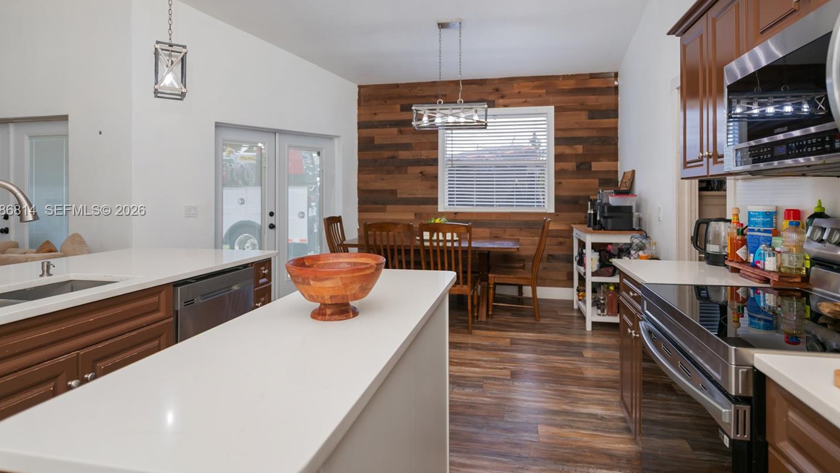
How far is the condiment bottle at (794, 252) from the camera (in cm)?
169.8
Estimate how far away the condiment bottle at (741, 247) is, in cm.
197.1
